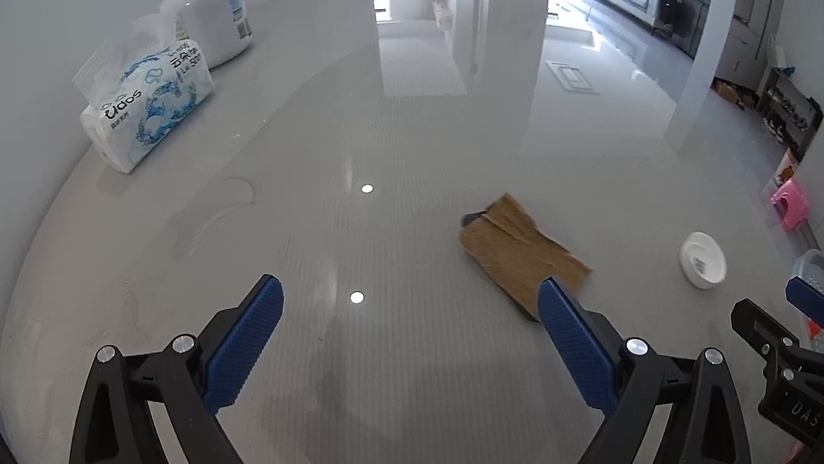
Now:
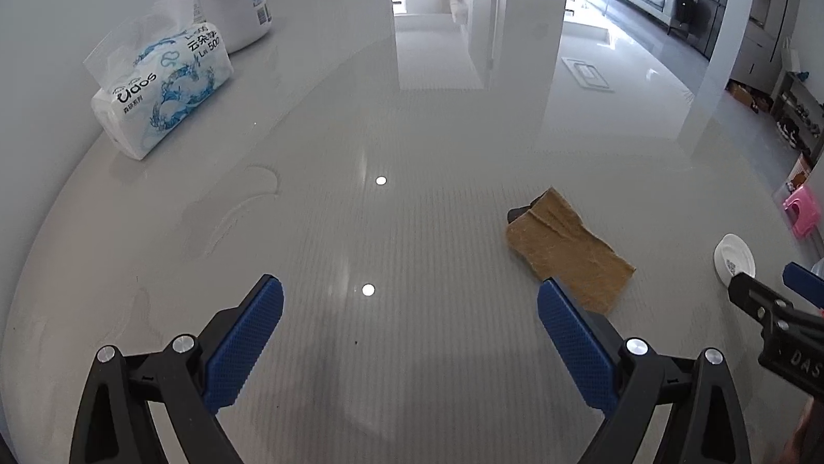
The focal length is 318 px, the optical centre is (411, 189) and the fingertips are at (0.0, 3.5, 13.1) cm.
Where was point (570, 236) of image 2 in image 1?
[525, 239]
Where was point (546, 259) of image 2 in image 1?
[499, 261]
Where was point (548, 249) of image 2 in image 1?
[502, 252]
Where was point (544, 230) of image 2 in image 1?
[499, 233]
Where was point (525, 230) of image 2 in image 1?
[478, 233]
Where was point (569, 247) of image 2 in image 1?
[524, 250]
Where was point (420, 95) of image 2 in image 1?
[404, 102]
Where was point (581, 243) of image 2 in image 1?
[536, 245]
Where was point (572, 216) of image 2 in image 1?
[526, 220]
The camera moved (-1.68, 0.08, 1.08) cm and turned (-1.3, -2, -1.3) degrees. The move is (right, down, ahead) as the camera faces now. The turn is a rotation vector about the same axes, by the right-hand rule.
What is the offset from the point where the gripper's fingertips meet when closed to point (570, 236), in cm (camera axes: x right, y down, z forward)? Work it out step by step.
Match in image 1: (525, 239)
Lens distortion: too large to triangulate
Depth ≈ 15.3 cm
Right of the camera ≈ 8.5 cm
Down from the camera ≈ 2.5 cm
Offset = (right, down, depth) - fingertips = (8.5, 2.5, 15.3) - (0.0, 3.5, 13.1) = (8.5, -1.0, 2.2) cm
Would closing now pinch that exact spot? no
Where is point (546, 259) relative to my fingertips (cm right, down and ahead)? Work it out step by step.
Match in image 1: (499, 261)
Lens distortion: too large to triangulate
Depth ≈ 14.5 cm
Right of the camera ≈ 6.7 cm
Down from the camera ≈ 3.5 cm
Offset = (right, down, depth) - fingertips = (6.7, 3.5, 14.5) - (0.0, 3.5, 13.1) = (6.7, 0.0, 1.4) cm
Would closing now pinch that exact spot? no
